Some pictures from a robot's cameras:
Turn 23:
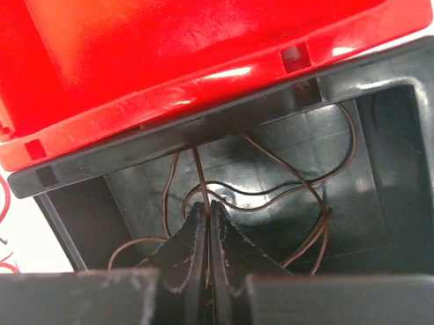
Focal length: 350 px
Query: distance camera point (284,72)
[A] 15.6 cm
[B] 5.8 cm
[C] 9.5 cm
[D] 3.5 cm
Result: C
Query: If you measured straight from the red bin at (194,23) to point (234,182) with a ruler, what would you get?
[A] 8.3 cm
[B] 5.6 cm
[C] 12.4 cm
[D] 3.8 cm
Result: A
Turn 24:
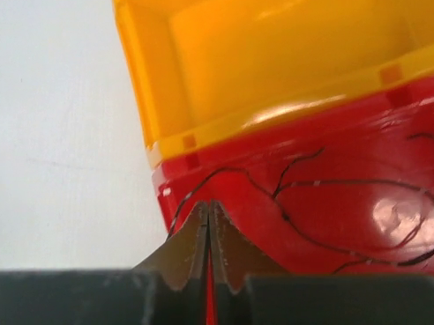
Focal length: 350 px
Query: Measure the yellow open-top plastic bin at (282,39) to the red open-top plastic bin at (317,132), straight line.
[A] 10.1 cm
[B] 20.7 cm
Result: A
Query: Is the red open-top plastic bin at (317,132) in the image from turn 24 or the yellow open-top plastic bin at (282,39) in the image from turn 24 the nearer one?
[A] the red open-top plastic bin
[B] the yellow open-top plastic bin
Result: A
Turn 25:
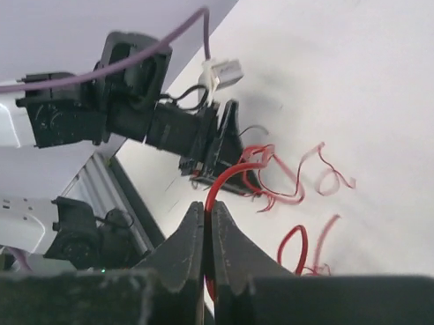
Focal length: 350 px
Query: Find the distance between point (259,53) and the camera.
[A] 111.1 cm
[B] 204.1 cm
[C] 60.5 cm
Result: C
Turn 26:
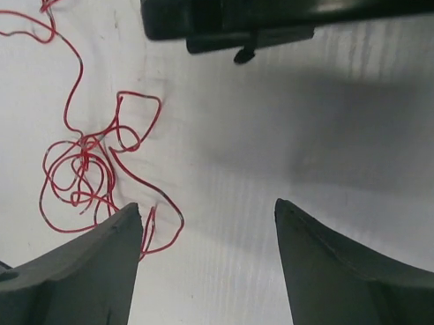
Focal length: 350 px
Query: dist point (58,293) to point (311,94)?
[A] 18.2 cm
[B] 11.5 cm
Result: B
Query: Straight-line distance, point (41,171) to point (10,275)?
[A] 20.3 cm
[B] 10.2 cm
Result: A
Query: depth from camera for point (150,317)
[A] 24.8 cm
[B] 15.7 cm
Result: A
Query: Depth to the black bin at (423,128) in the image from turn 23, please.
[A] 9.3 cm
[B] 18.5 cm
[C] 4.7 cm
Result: A
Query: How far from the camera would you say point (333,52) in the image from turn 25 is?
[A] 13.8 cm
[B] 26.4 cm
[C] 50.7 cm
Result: C
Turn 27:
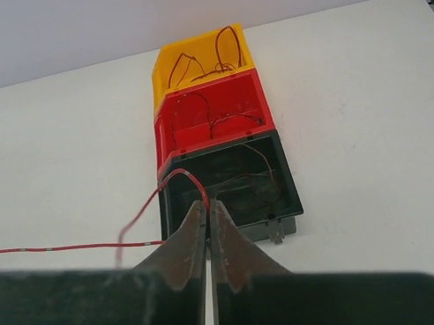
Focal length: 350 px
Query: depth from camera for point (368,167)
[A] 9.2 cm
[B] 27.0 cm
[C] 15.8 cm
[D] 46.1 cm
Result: D
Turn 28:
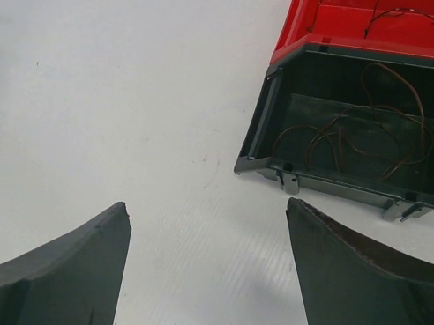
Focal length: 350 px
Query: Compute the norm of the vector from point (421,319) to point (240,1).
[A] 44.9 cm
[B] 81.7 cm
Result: A
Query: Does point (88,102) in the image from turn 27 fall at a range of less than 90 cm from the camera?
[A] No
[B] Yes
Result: B
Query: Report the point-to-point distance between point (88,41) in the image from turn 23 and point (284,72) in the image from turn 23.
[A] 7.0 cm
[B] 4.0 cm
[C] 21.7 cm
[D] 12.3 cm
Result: D
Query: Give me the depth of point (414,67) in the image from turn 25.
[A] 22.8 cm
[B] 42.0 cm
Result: B
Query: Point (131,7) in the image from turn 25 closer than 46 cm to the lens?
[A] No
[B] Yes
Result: A
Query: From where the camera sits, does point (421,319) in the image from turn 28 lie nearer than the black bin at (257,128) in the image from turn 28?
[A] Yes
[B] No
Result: A
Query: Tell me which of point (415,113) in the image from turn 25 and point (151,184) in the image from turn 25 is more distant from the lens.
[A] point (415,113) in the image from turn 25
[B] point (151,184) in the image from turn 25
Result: B
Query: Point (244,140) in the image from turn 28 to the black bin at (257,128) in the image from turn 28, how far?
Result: 1.8 cm
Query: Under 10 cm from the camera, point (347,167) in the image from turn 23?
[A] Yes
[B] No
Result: B
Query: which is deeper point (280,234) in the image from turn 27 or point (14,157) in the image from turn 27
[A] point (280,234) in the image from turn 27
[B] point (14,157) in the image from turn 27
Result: B
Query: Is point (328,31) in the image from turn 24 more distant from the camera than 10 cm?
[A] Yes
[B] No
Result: A
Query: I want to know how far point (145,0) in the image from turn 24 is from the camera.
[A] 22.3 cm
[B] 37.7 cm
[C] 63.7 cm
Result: A
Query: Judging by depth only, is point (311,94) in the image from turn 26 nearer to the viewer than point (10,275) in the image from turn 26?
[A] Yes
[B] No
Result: B
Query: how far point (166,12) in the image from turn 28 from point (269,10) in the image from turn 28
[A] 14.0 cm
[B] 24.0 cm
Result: A
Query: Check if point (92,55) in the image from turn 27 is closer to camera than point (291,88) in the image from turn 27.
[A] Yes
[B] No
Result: B
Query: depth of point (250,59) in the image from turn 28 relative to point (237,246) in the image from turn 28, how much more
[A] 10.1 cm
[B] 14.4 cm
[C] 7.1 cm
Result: C
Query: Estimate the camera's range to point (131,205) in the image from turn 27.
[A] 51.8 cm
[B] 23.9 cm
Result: A
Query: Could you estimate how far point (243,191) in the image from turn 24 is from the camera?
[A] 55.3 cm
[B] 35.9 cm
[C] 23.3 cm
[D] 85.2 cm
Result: C
